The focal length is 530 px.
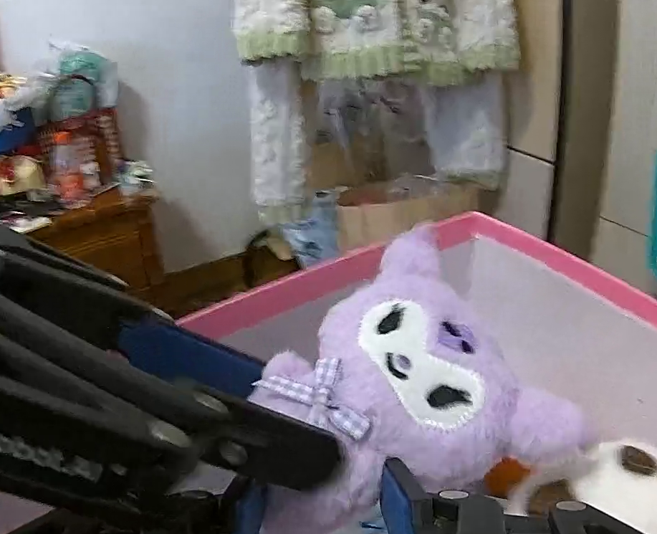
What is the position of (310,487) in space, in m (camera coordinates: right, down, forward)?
(-0.005, 0.057, 0.132)

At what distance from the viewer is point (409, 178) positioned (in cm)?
121.3

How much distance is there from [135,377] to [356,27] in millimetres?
907

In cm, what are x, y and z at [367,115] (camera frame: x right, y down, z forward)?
(11.1, -43.2, 148.6)

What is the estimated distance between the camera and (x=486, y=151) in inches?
45.66

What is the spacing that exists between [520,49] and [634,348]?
1008 millimetres

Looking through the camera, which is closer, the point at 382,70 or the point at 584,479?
the point at 584,479

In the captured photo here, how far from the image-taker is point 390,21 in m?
0.891

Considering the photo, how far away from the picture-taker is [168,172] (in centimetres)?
148.4

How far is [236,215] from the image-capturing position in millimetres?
1642

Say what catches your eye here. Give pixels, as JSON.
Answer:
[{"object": "orange ball", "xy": [504, 473]}]

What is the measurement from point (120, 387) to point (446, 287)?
0.367 feet

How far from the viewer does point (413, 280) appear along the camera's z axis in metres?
0.174

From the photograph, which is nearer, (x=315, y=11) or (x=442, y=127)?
(x=315, y=11)

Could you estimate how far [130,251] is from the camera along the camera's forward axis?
3.737ft

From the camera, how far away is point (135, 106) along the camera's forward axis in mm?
1362

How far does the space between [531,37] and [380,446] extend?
110.5 cm

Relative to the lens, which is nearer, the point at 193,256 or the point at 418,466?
the point at 418,466
